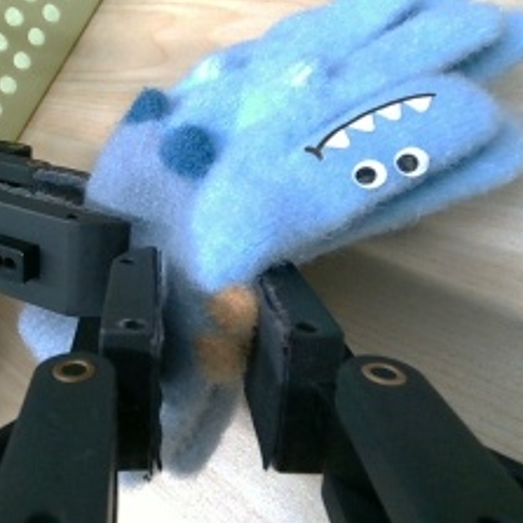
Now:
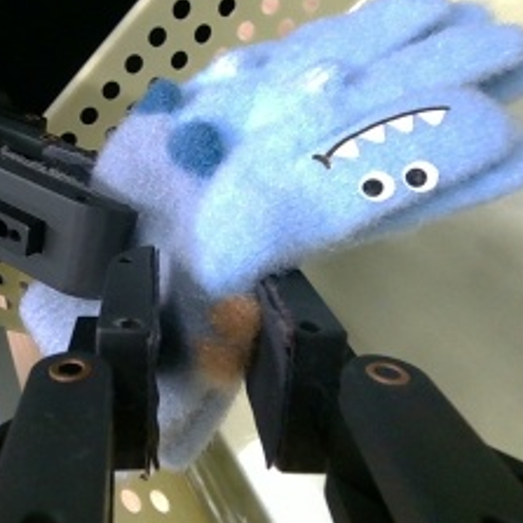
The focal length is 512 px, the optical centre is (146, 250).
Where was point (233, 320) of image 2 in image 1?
moved
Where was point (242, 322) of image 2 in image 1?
moved
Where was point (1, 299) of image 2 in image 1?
out of view
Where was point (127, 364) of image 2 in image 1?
on the gripper
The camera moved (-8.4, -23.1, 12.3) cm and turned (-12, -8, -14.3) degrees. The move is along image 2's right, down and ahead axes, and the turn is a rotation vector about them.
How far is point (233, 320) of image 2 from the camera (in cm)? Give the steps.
Match in image 1: it moved, so can't triangulate
Depth ≈ 8.7 cm
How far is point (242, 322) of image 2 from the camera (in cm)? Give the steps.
Match in image 1: it moved, so can't triangulate
Depth ≈ 8.6 cm
